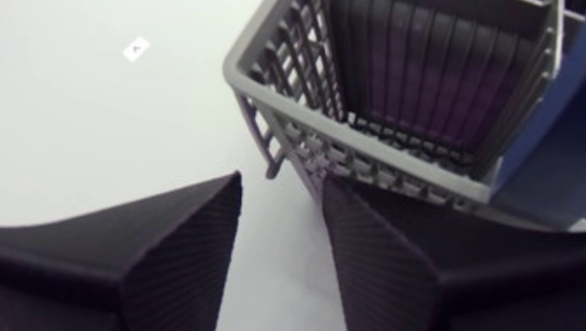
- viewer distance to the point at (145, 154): 22.5 cm
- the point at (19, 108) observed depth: 26.1 cm
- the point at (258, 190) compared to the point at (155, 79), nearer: The point at (258, 190)
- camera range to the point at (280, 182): 20.4 cm
